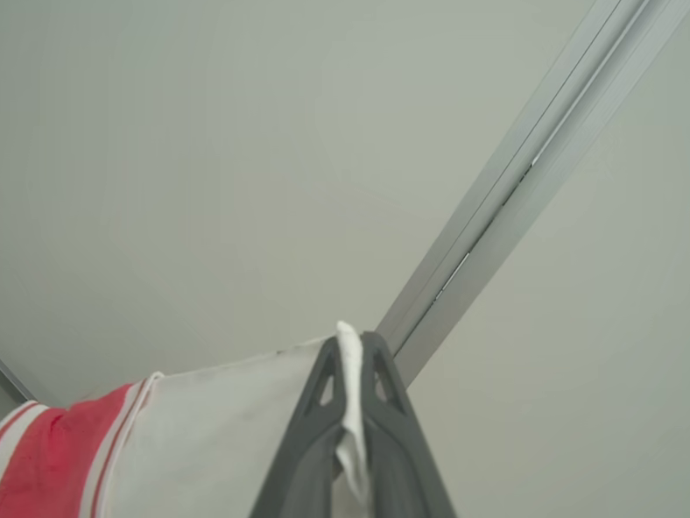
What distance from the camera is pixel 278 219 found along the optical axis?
1.801 ft

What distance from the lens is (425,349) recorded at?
1.570ft

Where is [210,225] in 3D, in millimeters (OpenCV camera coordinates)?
(-181, -44, 590)

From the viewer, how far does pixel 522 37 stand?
0.437m

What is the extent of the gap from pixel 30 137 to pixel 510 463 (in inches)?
33.94

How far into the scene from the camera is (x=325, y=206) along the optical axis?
1.720 feet

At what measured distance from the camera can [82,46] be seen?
674 mm

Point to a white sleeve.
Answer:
(207, 448)

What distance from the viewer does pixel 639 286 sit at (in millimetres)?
399

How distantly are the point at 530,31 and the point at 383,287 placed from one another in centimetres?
28.8

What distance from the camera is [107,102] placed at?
25.93 inches

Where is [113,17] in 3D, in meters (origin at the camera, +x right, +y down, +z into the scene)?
(-0.331, -0.342, 0.649)

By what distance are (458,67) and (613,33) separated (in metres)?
0.138

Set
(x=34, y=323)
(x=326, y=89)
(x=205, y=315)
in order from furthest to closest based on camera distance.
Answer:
(x=34, y=323)
(x=205, y=315)
(x=326, y=89)

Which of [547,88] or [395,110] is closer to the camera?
[547,88]

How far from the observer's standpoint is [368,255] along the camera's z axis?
0.504 m

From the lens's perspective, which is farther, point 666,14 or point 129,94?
point 129,94

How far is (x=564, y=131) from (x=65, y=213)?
0.714 meters
